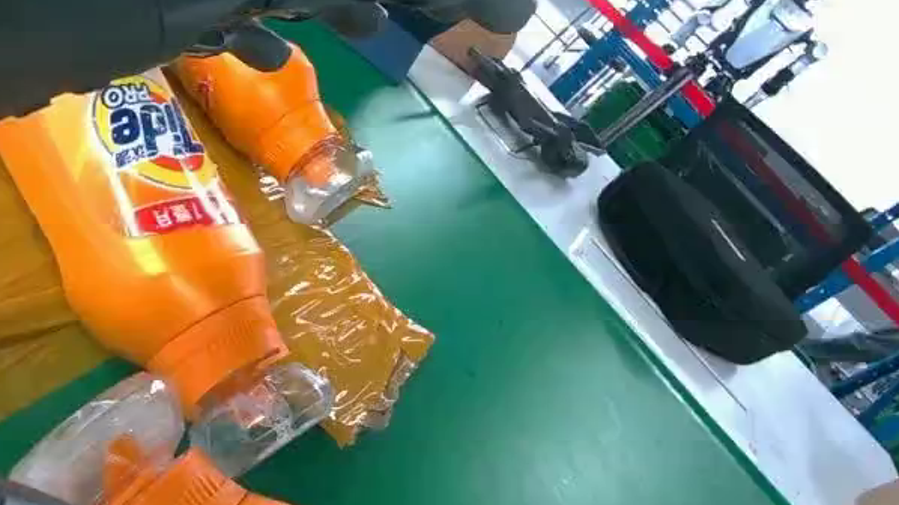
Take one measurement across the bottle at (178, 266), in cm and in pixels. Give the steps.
Real size ~ 7.1 cm
Opposite edges: (81, 319), (248, 230)
Size in pixels = sqrt((248 - 81)**2 + (319 - 230)**2) = 189 px
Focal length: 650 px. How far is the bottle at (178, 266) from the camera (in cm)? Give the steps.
Depth = focal length * real size / size in pixels = 650 * 7.1 / 189 = 24.4 cm
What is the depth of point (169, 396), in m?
0.227
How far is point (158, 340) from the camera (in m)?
0.237
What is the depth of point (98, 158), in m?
0.247
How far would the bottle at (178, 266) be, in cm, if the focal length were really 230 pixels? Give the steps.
Depth = focal length * real size / size in pixels = 230 * 7.1 / 189 = 8.6 cm
